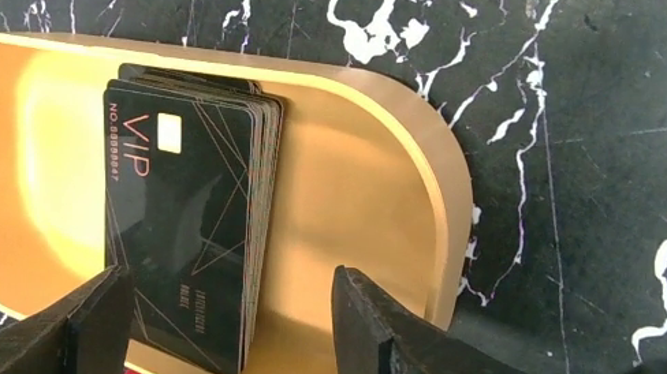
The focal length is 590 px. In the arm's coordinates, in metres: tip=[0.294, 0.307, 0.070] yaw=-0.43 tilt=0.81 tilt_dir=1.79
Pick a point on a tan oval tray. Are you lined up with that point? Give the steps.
Tan oval tray: at (372, 189)
Where the gripper would land if lowered straight down: (318, 229)
Gap right in the image ≈ 0.018 m
Gap up in the image ≈ 0.016 m
Image right, in the arm's axes = (cos(yaw), sin(yaw)) = (cos(-0.43), sin(-0.43)) = (0.909, -0.417)
Image up, in the arm's axes = (-sin(yaw), cos(yaw)) = (0.417, 0.909)
Move = gap right × image right + gap up × image up = 0.018 × (0.909, -0.417) + 0.016 × (0.417, 0.909) = (0.023, 0.007) m
Target = tip + move = (0.294, 0.307) + (0.023, 0.007) = (0.317, 0.314) m
Distance to move = √(0.023² + 0.007²) = 0.024 m
Lined up (within 0.02 m)? 0.024 ≥ 0.02, so no
